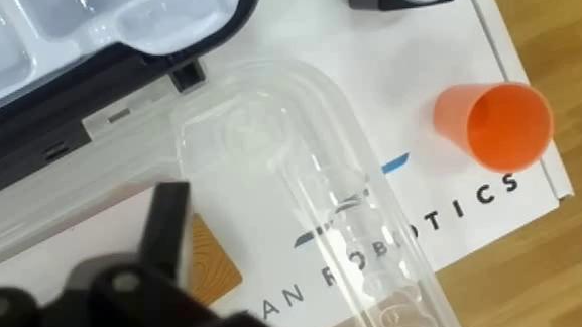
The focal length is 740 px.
Question: Determine whether the orange cup is wider than 8 cm. Return a boolean.
Answer: False

Question: what length is the orange cup
Report lengths in centimeters. Number only.
Answer: 5.6

